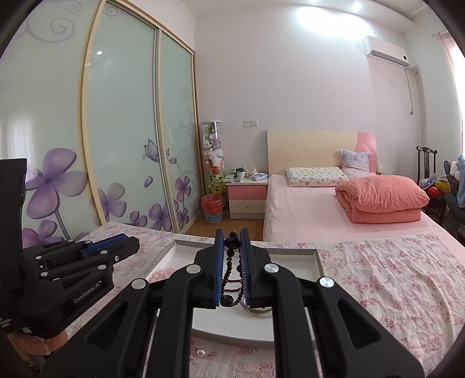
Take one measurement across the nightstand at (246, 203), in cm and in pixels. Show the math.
True size ≈ 46.9 cm
Edge pixels: (246, 178), (246, 218)
Size in the image = 218 - 178 = 40 px
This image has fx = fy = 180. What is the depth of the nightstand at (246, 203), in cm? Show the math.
Distance from the camera = focal length · true size / size in the image = 180 · 46.9 / 40 = 211.1 cm
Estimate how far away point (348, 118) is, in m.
1.80
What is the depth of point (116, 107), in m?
0.96
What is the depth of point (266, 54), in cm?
179.0
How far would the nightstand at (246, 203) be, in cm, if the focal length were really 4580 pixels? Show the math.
Distance from the camera = focal length · true size / size in the image = 4580 · 46.9 / 40 = 5370.1 cm
